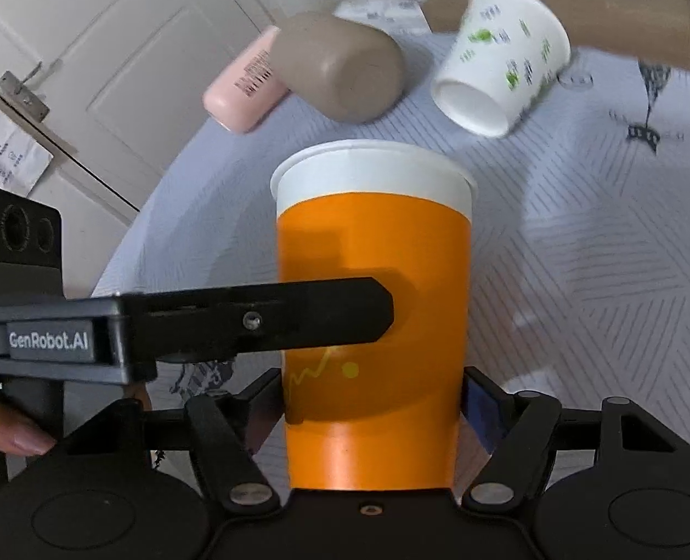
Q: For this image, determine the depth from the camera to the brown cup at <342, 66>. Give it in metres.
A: 0.238
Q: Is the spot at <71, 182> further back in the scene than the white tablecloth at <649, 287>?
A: yes
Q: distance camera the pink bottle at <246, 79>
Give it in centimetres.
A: 32.8
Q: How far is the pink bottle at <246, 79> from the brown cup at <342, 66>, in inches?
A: 5.2
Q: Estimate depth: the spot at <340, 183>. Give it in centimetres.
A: 11.2
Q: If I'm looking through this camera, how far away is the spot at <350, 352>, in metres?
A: 0.107
